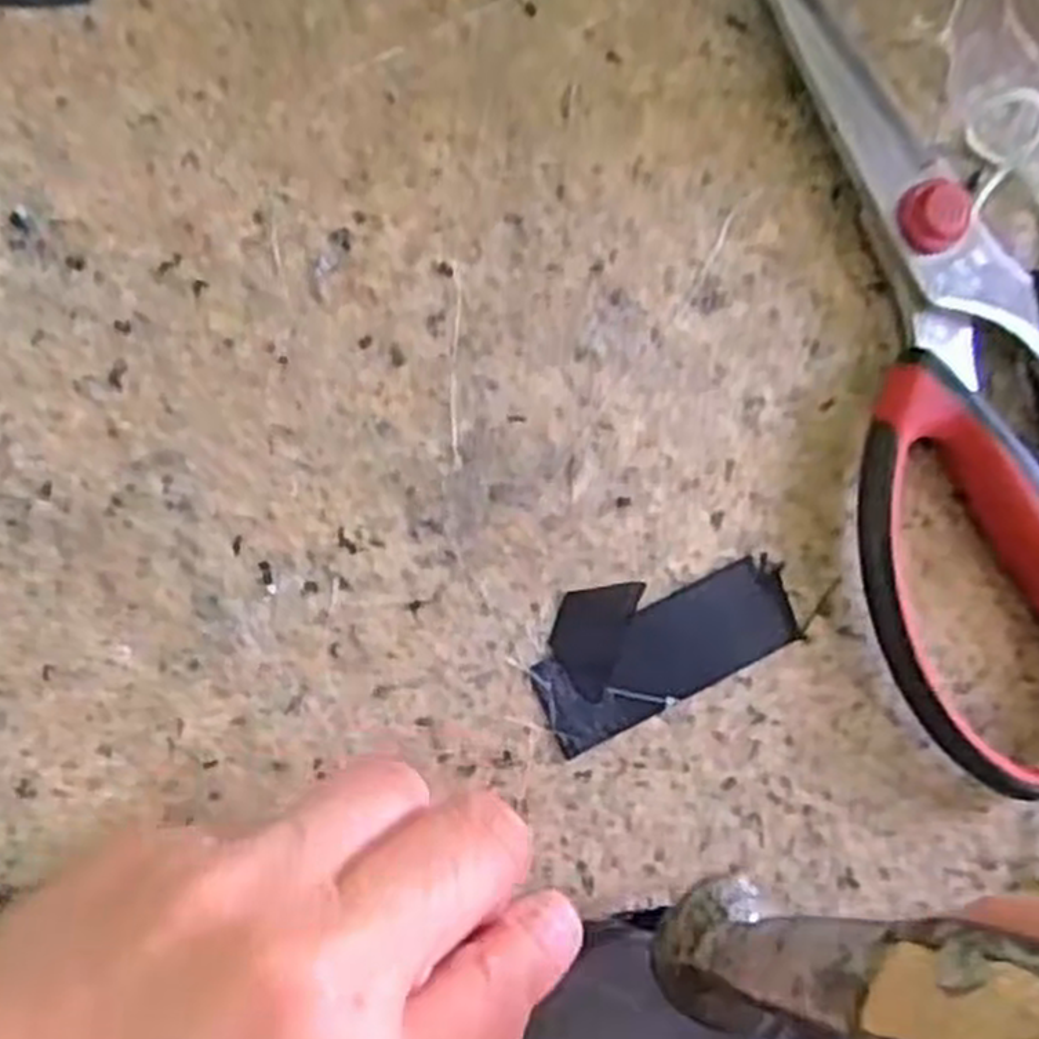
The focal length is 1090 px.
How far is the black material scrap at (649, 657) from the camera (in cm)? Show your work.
Edges: (534, 696), (780, 568)
Real size ~ 5.6 cm
Size in pixels = sqrt((780 - 534)**2 + (696 - 568)**2) = 277 px
Depth = focal length * real size / size in pixels = 1090 * 5.6 / 277 = 22.0 cm
